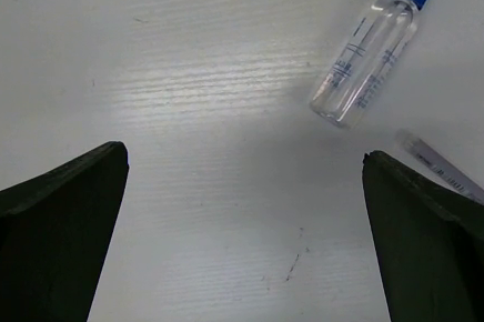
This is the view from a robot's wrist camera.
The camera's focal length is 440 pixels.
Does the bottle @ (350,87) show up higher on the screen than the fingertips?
Yes.

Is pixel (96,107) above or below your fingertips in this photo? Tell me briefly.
In the photo, pixel (96,107) is above the fingertips.

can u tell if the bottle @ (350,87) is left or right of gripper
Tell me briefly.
The answer is right.

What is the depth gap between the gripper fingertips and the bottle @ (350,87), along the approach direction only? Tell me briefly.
That'd be 4.0 inches.

